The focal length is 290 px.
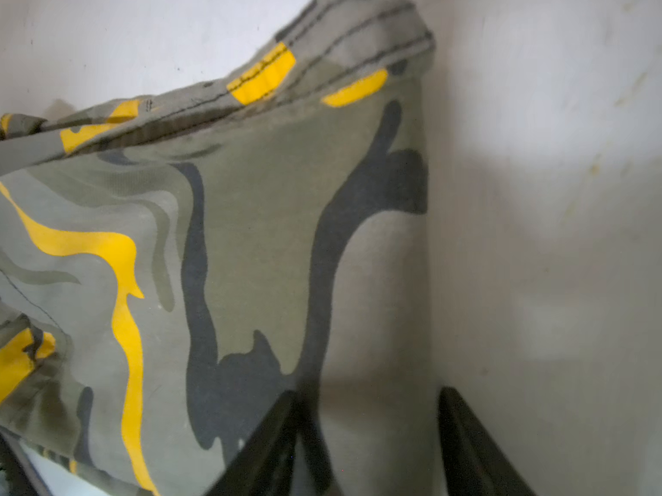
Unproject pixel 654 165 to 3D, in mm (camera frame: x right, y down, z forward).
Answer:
(77, -18, 60)

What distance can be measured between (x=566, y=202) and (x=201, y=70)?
16.8 cm

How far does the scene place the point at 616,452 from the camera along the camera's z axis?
6.8 cm

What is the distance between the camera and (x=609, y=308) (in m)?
0.067

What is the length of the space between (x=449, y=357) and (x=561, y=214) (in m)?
0.052

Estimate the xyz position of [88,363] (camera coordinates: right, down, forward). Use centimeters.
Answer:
(-14.9, 6.7, 20.3)

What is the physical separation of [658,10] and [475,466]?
0.347ft

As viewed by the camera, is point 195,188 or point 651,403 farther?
point 195,188

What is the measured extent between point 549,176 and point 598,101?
0.064ft

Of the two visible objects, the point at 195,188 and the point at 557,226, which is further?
the point at 195,188

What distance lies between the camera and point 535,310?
0.077 metres

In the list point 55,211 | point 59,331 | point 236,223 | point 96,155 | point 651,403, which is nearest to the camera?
point 651,403

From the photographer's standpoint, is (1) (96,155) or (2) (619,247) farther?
(1) (96,155)

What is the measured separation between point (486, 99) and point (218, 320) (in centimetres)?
12.2

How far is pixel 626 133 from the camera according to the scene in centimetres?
6.2

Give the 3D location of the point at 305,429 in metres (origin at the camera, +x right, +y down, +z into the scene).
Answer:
(-0.006, 0.045, 0.079)

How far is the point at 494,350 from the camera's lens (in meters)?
0.084

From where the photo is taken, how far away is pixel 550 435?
3.01 inches

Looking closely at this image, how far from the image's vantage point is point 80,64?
9.43 inches

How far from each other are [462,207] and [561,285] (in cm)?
3.3

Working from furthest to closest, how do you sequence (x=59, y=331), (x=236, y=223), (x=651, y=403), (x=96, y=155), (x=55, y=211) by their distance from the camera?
(x=59, y=331)
(x=55, y=211)
(x=96, y=155)
(x=236, y=223)
(x=651, y=403)

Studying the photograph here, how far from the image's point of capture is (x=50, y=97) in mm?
277

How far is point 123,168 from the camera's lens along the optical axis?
0.136 meters
